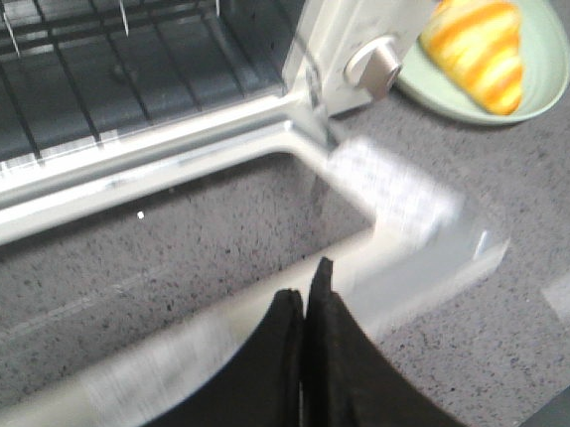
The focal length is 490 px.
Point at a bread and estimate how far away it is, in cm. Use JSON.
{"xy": [469, 37], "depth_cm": 38.1}
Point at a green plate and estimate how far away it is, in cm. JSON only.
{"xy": [544, 50], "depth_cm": 44.3}
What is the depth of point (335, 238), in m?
0.32
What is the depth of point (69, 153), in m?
0.26
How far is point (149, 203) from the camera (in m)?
0.30
